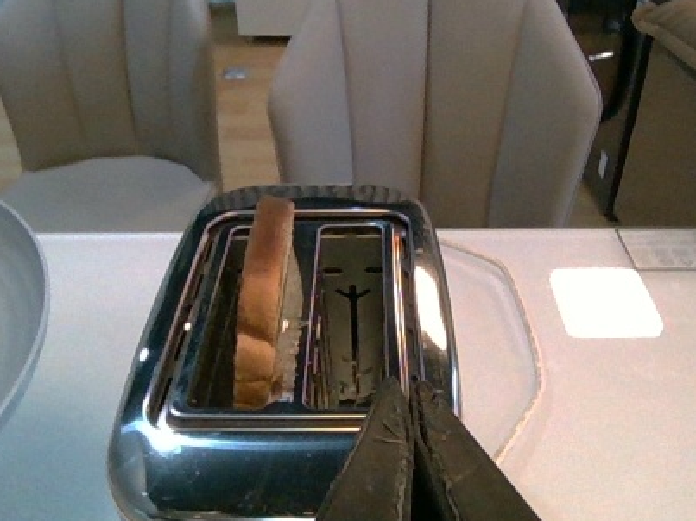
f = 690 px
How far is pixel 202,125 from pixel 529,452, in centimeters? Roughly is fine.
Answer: 108 centimeters
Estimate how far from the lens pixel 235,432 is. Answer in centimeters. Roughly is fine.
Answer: 29 centimeters
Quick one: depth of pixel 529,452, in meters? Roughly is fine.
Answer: 0.51 meters
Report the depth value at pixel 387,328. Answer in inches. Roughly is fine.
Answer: 13 inches
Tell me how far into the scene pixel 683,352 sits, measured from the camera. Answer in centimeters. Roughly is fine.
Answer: 60 centimeters
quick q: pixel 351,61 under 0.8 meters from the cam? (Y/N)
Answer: N
